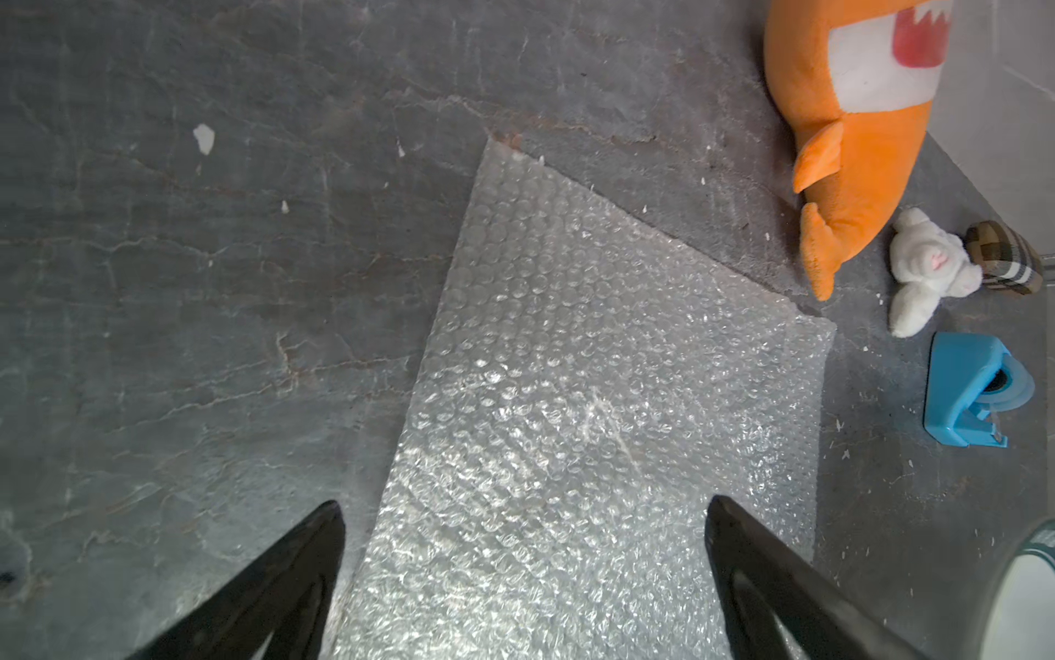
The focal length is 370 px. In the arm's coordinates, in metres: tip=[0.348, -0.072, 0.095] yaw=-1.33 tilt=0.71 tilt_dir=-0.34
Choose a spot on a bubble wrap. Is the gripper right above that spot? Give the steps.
Bubble wrap: at (617, 390)
Going straight down, the gripper lands at: (448, 457)
Error right in the image ≈ 0.097 m
Error up in the image ≈ 0.026 m
Image right, in the arm's axes = (cos(yaw), sin(yaw)) = (cos(-1.33), sin(-1.33)) = (0.238, -0.971)
Image up, in the arm's axes = (-sin(yaw), cos(yaw)) = (0.971, 0.238)
Move = error right × image right + error up × image up = 0.097 × (0.238, -0.971) + 0.026 × (0.971, 0.238) = (0.048, -0.088) m
Target = tip + move = (0.348, -0.072) + (0.048, -0.088) = (0.396, -0.160) m
Length of the move = √(0.048² + (-0.088)²) = 0.100 m
Lined up (within 0.02 m)? 0.100 ≥ 0.02, so no
